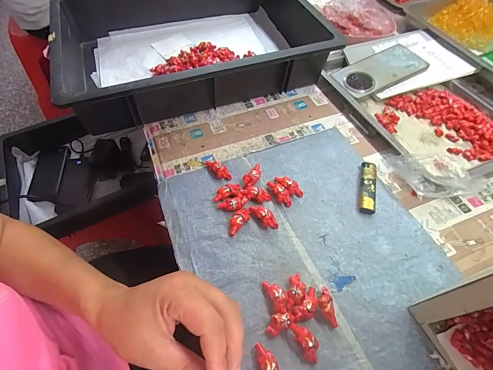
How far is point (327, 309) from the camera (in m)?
0.297
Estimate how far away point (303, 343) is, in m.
0.280
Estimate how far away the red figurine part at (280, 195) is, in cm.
38.8
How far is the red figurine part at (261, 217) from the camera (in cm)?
36.8
